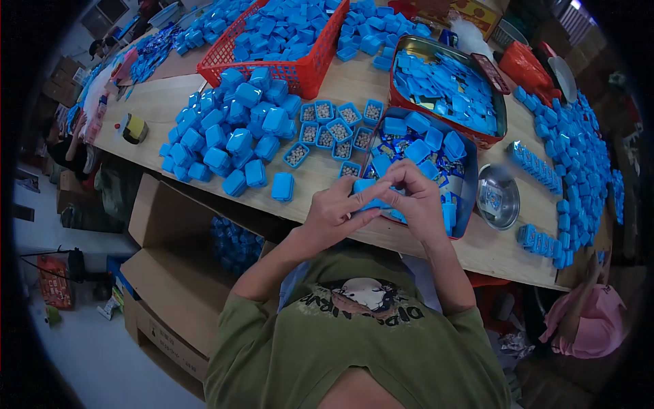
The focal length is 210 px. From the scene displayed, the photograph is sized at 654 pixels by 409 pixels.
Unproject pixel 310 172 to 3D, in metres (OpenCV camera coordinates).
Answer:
(-0.055, -0.087, 0.477)

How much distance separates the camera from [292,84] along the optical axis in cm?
48.6

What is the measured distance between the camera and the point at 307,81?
435 millimetres

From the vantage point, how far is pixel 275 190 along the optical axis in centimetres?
42.8

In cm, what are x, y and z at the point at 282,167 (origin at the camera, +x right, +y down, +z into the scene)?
(-12.3, -10.1, 47.7)

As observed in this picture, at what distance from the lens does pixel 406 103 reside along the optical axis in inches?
16.37

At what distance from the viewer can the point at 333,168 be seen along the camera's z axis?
0.478m

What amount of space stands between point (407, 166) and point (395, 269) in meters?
0.294

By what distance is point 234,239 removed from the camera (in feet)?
3.551

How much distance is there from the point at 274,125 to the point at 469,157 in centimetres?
46.7

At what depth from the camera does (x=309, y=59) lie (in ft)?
1.201

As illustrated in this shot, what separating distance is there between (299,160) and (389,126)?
22.7cm

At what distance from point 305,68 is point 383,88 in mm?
218

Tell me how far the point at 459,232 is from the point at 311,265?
1.125 ft

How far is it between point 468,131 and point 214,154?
1.962 feet

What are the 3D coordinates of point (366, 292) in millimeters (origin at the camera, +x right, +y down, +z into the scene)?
(54, 140, 333)

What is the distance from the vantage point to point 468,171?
0.438 m

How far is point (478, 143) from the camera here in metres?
0.442
